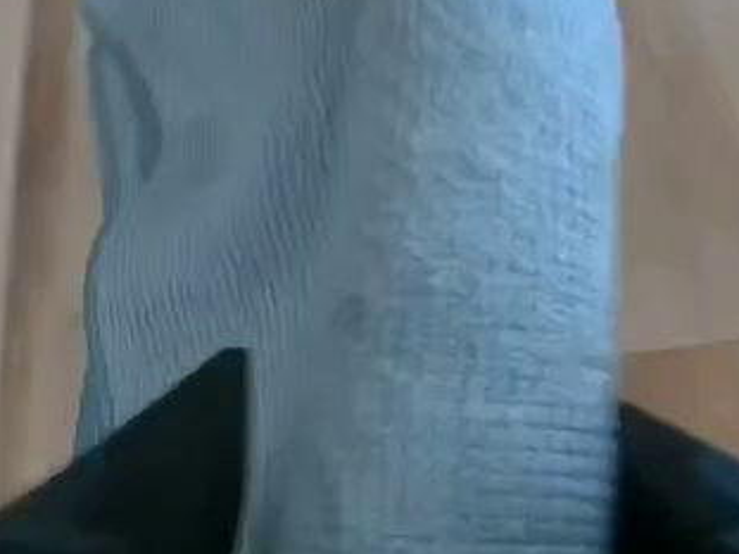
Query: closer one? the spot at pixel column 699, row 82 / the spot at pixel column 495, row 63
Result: Comparing the spot at pixel column 699, row 82 and the spot at pixel column 495, row 63, the smaller distance from the camera belongs to the spot at pixel column 495, row 63.
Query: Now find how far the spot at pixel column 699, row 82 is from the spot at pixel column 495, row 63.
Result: The estimated distance from the spot at pixel column 699, row 82 to the spot at pixel column 495, row 63 is 100 millimetres.
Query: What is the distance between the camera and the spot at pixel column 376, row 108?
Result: The spot at pixel column 376, row 108 sits 94 millimetres from the camera.
